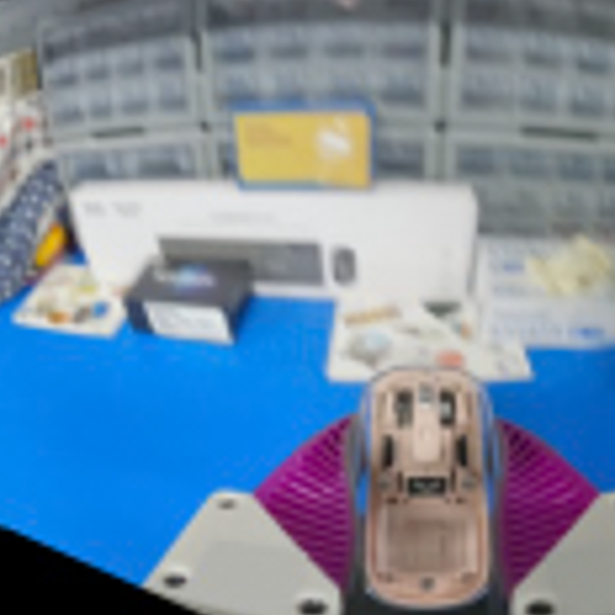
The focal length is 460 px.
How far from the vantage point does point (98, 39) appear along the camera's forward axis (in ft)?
1.651

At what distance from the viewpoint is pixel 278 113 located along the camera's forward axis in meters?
0.452

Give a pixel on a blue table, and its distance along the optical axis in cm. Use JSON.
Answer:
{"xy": [145, 447], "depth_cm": 42.4}

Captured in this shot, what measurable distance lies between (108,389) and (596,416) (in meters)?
0.515

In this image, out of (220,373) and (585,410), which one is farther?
(220,373)

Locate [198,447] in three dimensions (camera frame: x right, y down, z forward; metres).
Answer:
(-0.108, 0.134, 0.421)

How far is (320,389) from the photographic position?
1.534ft

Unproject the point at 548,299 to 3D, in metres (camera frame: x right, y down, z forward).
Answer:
(0.246, -0.004, 0.433)

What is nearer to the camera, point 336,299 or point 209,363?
point 209,363

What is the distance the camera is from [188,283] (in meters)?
0.546

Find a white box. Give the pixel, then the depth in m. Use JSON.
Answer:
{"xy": [278, 235], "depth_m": 0.542}

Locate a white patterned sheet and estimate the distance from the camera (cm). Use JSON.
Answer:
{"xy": [426, 336], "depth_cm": 50.9}

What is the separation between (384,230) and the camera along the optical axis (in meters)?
0.509

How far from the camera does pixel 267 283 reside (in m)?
0.588

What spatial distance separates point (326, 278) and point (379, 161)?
0.506 ft

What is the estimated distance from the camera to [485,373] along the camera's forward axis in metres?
0.452

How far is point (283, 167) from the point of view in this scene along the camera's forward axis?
1.597ft

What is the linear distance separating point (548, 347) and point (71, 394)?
55.0 cm

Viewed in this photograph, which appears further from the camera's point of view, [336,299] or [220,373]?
[336,299]

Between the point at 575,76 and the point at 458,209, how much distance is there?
0.210m
